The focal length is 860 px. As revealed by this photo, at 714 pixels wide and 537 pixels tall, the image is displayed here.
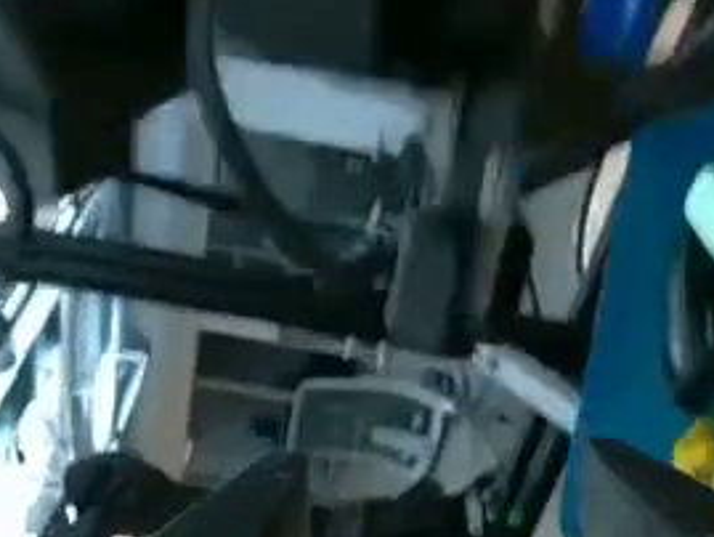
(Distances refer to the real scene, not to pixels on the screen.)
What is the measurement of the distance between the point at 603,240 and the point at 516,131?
1.609 ft

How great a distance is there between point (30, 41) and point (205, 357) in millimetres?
4065

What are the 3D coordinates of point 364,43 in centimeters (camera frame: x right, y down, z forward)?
(0.2, -4.7, 18.4)

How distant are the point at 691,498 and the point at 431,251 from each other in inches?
5.81

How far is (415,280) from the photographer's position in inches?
9.11

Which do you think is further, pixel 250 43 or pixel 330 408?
pixel 330 408

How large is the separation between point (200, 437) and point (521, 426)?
3.62 m

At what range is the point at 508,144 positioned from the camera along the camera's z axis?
0.22m

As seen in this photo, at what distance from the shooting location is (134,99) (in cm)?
21.7

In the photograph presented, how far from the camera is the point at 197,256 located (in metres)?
0.63

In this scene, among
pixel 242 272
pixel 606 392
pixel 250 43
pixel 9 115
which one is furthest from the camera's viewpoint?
pixel 242 272

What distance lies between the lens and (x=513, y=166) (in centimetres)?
22.0

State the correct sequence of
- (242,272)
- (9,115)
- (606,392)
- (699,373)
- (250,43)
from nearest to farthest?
(250,43)
(9,115)
(699,373)
(606,392)
(242,272)

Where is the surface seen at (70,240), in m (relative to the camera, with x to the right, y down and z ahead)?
(-0.206, -0.019, 0.621)

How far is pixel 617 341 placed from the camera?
0.51 metres

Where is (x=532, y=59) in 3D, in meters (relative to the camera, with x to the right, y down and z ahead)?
(0.043, -0.051, 0.215)

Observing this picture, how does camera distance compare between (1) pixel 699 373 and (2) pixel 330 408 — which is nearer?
(1) pixel 699 373

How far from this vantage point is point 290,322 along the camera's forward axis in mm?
634

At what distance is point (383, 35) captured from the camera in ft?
0.61

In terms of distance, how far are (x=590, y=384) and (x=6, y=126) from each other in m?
0.39

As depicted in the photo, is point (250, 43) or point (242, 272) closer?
point (250, 43)

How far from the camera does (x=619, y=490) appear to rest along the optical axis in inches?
3.56

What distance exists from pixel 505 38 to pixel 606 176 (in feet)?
1.76
